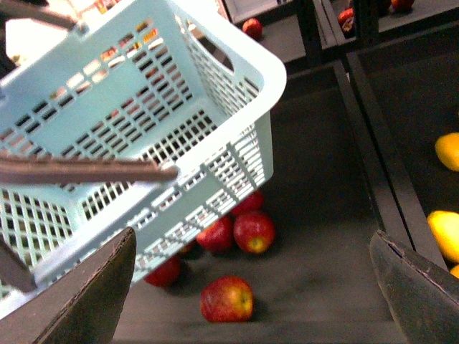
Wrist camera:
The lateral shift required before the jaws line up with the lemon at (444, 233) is 11.9 in right.
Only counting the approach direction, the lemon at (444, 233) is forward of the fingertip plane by 9.4 in.
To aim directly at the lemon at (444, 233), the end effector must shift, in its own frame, down.
